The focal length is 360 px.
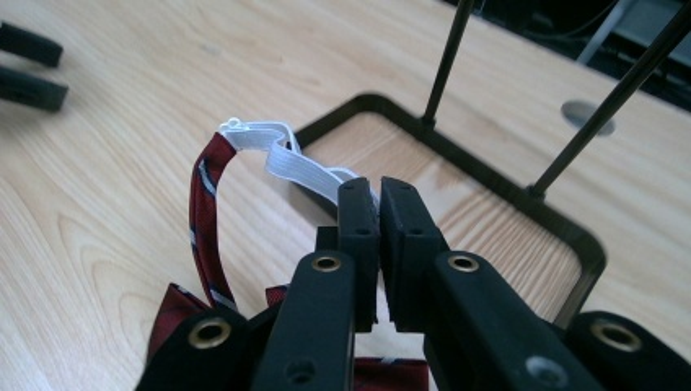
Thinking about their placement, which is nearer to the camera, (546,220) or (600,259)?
(600,259)

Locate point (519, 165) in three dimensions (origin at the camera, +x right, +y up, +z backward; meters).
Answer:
(0.142, 0.024, -0.288)

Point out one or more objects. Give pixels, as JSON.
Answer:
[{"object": "black wire stand", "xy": [522, 196]}, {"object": "red striped neckband", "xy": [202, 220]}]

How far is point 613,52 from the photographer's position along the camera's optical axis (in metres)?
1.581

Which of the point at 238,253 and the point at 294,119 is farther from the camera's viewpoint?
the point at 294,119

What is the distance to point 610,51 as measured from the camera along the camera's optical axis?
5.220 feet

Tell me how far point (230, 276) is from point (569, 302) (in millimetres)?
200

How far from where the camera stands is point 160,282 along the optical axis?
206 mm

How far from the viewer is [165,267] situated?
0.212 m

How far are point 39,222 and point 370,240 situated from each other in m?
0.246

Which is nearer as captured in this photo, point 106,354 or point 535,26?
point 106,354

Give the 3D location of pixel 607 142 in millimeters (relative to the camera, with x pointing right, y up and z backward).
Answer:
(233, 47, -312)

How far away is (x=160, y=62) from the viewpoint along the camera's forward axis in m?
0.328

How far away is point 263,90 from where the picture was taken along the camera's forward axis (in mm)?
315

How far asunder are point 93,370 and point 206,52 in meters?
0.281

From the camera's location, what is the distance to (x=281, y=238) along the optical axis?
0.229 meters

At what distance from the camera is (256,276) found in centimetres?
21.4

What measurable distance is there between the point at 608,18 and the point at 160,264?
1.592 m
